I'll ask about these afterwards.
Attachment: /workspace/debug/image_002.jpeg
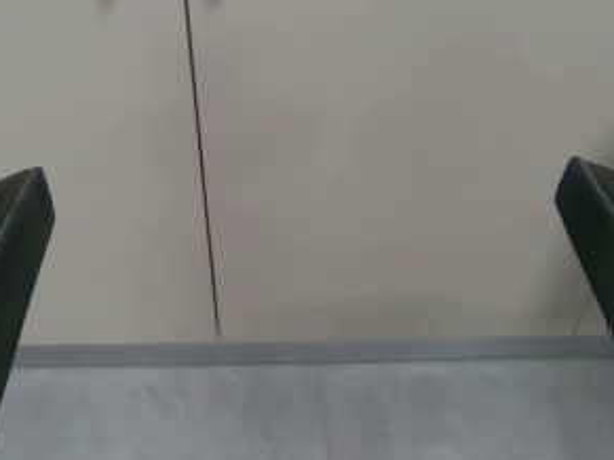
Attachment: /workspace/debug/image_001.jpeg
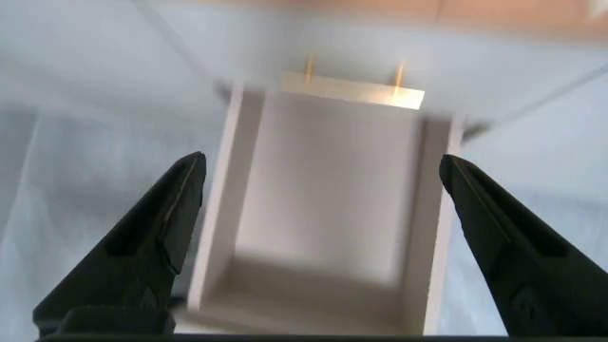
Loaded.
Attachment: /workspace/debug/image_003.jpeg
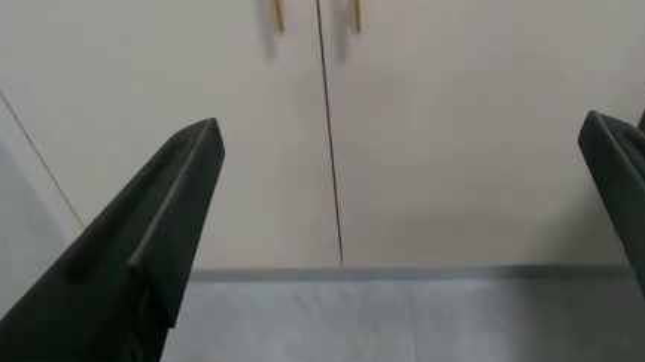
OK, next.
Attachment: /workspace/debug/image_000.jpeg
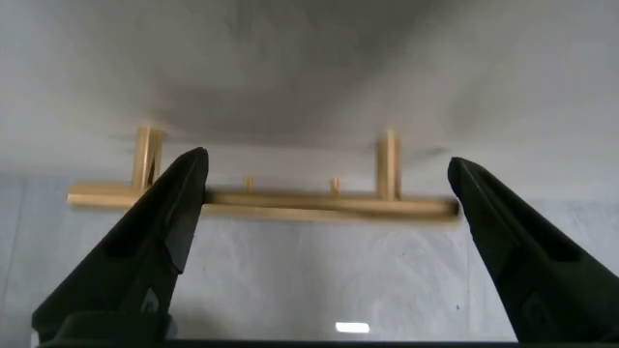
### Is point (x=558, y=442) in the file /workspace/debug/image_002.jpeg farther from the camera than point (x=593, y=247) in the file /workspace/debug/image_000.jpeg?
Yes.

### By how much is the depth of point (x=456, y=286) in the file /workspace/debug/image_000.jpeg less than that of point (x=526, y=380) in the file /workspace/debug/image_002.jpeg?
33.9 cm.

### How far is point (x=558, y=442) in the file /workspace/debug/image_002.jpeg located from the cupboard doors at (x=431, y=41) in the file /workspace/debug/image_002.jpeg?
51.5 cm.

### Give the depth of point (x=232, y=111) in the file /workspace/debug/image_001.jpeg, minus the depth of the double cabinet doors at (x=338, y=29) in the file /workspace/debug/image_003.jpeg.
-7.6 cm.

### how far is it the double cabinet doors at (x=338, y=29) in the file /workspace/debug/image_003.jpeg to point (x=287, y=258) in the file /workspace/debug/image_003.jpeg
40.8 cm.

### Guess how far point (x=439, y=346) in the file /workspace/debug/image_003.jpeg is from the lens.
81.6 cm.

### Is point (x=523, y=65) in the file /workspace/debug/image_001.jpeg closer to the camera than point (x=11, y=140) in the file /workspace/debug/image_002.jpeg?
Yes.

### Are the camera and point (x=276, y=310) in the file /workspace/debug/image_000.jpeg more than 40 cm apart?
Yes.

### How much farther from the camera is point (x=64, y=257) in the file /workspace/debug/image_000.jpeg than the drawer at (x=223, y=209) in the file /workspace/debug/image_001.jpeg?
7.0 cm.

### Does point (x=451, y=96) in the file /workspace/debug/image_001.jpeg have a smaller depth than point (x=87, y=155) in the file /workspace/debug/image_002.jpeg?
Yes.

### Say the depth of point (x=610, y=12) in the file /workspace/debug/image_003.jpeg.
47.7 cm.

